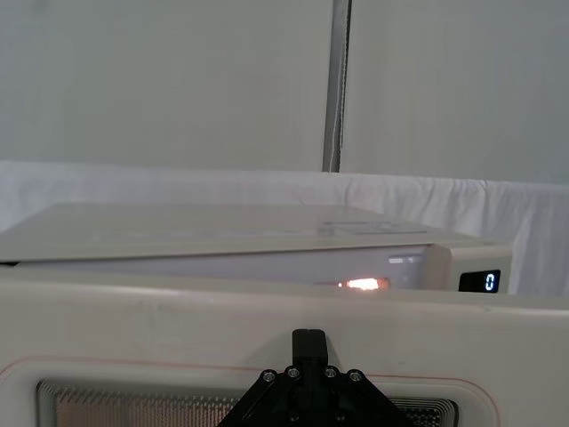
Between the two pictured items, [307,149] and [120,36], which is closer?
[120,36]

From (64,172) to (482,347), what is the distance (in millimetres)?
544

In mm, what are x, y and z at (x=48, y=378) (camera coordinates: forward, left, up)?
(177, 121, -83)

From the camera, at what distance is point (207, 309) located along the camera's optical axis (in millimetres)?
178

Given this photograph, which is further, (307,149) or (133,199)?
(307,149)

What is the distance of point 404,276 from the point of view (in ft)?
0.947

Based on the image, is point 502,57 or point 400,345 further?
point 502,57

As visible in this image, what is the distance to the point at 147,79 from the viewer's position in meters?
0.729

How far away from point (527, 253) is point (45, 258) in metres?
0.998

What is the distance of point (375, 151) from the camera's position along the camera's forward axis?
3.076 ft

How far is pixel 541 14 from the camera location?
1.015m

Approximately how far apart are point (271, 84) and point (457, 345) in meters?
0.753

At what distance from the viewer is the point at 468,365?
0.180m

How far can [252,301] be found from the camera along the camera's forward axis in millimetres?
179

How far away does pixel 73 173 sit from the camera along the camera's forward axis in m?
0.505

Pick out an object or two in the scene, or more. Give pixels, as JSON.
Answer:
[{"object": "lamp glow", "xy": [360, 285]}]

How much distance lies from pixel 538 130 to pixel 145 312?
1297 mm

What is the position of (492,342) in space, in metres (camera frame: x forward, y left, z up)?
(0.180, -0.106, -0.066)
